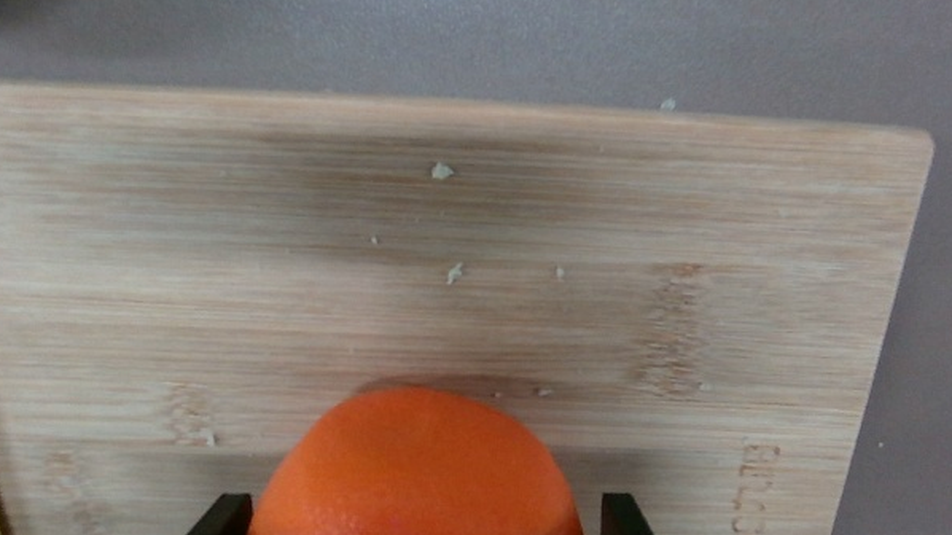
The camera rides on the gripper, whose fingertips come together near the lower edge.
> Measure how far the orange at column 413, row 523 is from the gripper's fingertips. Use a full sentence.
From the end effector fingertips to the orange at column 413, row 523 it is 2.0 in.
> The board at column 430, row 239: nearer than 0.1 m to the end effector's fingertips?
Yep.
